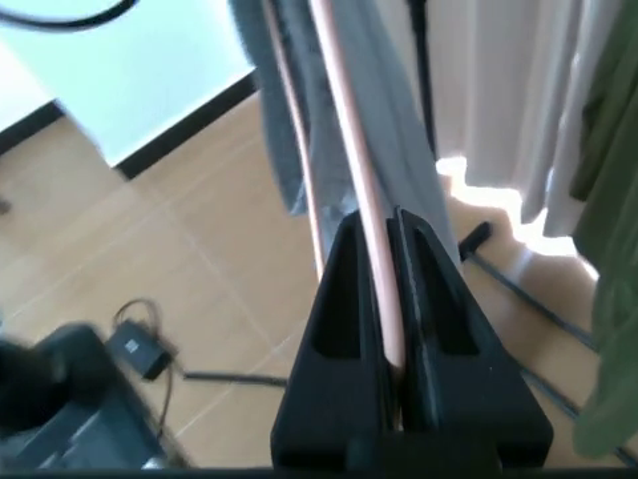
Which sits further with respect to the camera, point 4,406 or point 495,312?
point 495,312

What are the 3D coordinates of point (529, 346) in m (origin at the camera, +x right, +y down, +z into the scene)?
(0.484, 0.246, 0.958)

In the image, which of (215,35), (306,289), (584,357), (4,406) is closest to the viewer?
(4,406)

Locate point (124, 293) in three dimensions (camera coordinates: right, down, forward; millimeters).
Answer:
(-673, 188, 1562)

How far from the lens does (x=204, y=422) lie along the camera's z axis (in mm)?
1202

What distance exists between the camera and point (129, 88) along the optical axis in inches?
70.15

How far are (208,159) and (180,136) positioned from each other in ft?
0.65

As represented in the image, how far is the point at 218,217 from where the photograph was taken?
1.60 metres

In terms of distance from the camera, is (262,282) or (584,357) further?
(262,282)

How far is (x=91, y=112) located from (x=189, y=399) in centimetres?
119.6

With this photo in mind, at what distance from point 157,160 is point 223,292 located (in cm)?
79.6

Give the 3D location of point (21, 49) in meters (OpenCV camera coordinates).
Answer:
(-1.004, -0.643, 1.542)

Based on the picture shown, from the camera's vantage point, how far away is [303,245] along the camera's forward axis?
55.85 inches

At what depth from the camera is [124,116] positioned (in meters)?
1.83

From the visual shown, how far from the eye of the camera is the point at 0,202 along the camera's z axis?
2.10 meters

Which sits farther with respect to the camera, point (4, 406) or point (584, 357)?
point (584, 357)

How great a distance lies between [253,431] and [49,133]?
197.9 centimetres

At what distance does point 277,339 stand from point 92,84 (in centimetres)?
123.2

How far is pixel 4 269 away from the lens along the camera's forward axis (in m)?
1.84

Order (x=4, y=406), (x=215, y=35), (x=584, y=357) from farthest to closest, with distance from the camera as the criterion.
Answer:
1. (x=215, y=35)
2. (x=584, y=357)
3. (x=4, y=406)

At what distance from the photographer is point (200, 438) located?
118.3cm

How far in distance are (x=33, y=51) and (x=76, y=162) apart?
629 millimetres

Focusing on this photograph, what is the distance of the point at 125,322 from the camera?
1.41 metres
